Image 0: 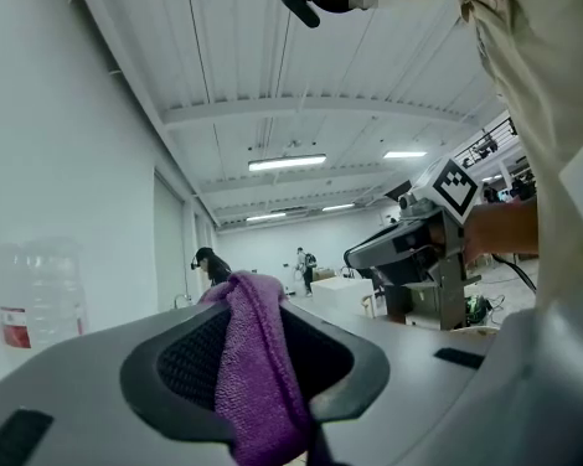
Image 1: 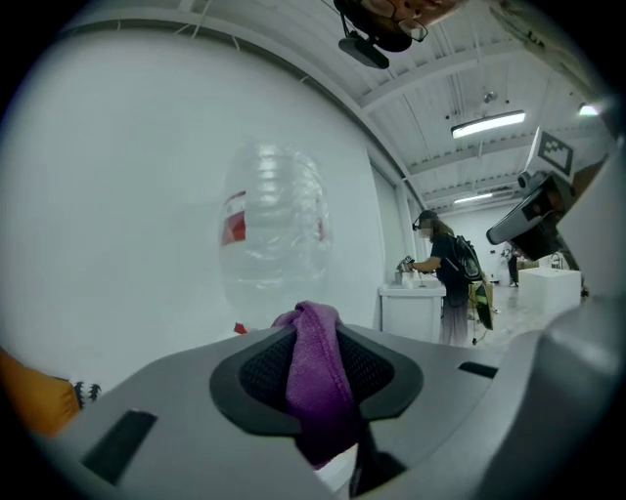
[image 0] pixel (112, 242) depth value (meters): 0.83
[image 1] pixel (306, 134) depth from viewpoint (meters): 0.83
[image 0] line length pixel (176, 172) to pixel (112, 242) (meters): 1.70
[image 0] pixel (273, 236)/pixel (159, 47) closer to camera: pixel (159, 47)
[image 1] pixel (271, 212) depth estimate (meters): 0.26
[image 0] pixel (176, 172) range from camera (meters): 2.17
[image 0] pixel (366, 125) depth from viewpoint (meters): 2.47
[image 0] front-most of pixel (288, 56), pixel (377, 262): pixel (377, 262)
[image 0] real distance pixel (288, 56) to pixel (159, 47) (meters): 1.09
